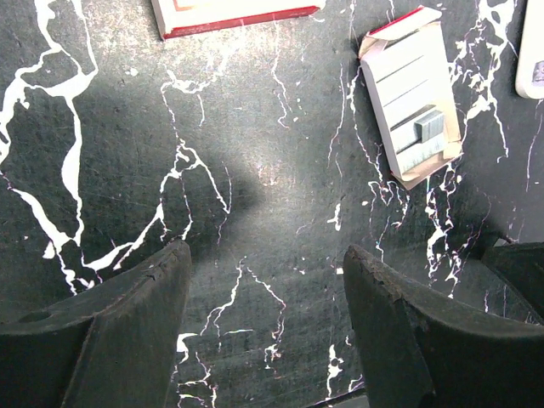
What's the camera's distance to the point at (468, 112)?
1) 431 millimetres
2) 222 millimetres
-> 2
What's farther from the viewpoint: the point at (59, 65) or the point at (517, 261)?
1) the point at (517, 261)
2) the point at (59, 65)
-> 1
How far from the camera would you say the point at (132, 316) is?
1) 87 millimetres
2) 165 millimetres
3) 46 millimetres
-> 1
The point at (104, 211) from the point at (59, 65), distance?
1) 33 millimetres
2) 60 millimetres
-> 2
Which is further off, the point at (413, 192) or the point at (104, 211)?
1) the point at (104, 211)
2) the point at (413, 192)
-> 2
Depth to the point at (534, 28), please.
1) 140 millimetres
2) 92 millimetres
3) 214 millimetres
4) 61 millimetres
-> 3
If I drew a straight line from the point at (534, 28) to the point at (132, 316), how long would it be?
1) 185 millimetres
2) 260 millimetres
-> 2
